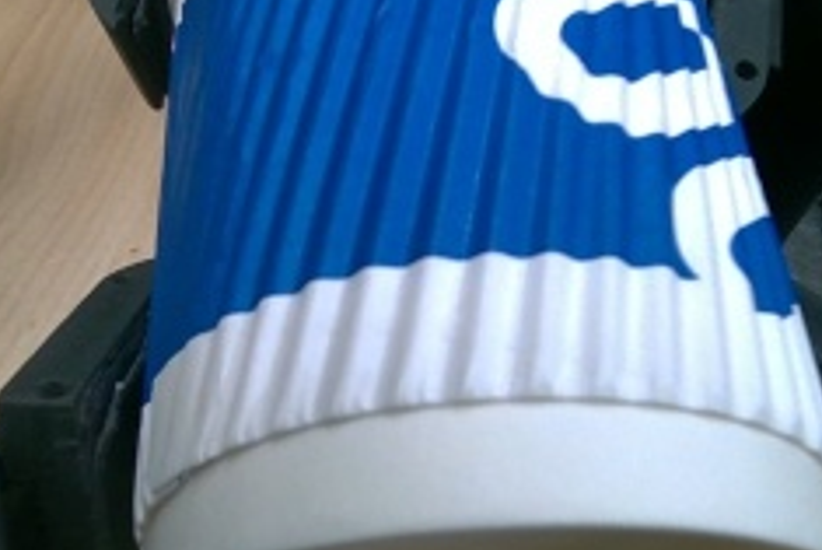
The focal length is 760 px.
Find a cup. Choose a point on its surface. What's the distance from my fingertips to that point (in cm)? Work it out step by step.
Where the fingertips would meet: pixel (422, 313), depth ≈ 11.4 cm
Cup: pixel (438, 194), depth ≈ 5.4 cm
Forward = object depth - fingertip depth = 5.4 - 11.4 = -6.0 cm
Right of the fingertips ≈ -0.4 cm
Down from the fingertips ≈ -1.2 cm
Total distance = √(forward² + right² + down²) = √((-6.0)² + (-0.4)² + (-1.2)²) = 6.1 cm
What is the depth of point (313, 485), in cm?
4.8
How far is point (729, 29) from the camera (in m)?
0.11
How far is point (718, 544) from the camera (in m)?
0.05
